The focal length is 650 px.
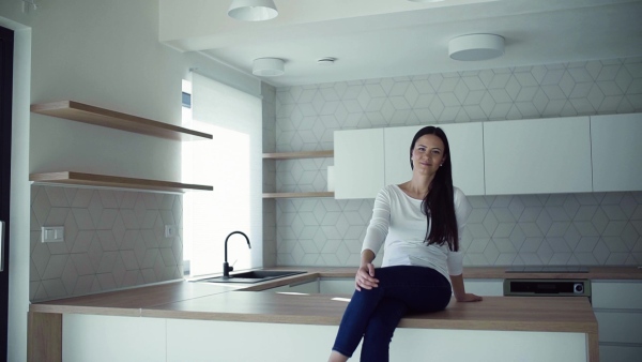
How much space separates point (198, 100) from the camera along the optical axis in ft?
14.4

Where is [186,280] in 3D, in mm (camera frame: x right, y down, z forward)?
(-870, 642, 4223)

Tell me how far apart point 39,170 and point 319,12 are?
167 centimetres

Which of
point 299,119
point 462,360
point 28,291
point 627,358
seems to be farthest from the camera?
point 299,119

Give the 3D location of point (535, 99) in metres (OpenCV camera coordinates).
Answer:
(1.61, -0.62, 4.90)

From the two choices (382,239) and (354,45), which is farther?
(354,45)

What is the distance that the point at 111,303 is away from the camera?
2984mm

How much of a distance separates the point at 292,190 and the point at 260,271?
3.21 ft

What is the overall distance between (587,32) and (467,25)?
2.69 feet

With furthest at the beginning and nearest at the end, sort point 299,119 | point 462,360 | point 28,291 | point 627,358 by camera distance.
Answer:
point 299,119
point 627,358
point 28,291
point 462,360

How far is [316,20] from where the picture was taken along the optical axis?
3.59 m

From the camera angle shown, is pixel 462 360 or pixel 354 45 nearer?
pixel 462 360

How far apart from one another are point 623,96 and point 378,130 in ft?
5.86

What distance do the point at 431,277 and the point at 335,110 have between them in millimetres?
3162

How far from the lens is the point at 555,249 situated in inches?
189

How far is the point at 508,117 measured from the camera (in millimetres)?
4949

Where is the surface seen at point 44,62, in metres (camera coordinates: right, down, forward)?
(-1.34, -0.57, 3.15)

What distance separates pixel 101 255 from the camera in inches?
136

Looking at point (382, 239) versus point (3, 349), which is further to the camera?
point (3, 349)

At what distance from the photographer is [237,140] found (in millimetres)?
4910

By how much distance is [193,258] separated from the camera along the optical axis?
14.3 feet

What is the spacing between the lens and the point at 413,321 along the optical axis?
235 centimetres

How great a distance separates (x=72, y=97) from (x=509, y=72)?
10.5ft
